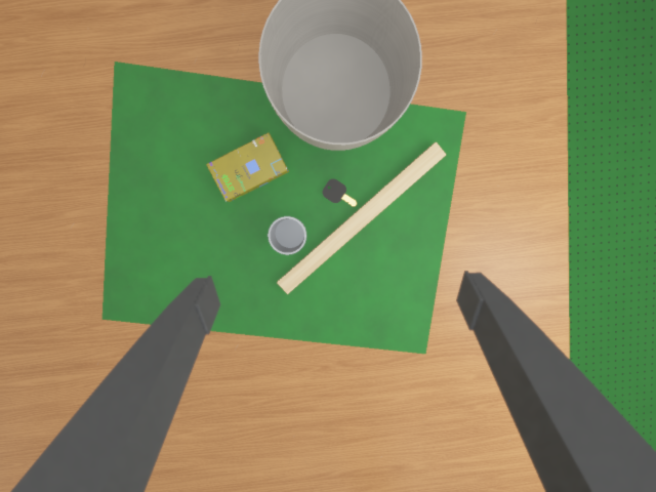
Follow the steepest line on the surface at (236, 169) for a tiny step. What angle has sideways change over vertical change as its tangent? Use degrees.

90 deg

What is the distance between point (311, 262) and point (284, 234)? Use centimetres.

5 cm

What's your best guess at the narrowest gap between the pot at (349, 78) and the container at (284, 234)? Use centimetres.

9 cm

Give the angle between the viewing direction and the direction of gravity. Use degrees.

7 deg

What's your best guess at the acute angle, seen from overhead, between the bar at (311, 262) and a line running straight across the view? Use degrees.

41 deg

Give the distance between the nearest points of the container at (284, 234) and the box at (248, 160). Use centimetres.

5 cm

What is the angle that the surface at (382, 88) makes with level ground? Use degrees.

0 deg

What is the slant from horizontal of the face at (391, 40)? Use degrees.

80 deg

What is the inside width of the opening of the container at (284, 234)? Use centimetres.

4 cm

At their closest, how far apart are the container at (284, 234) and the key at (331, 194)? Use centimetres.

4 cm

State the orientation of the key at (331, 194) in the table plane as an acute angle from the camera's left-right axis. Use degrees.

33 deg

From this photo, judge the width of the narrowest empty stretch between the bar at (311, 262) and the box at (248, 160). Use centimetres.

10 cm

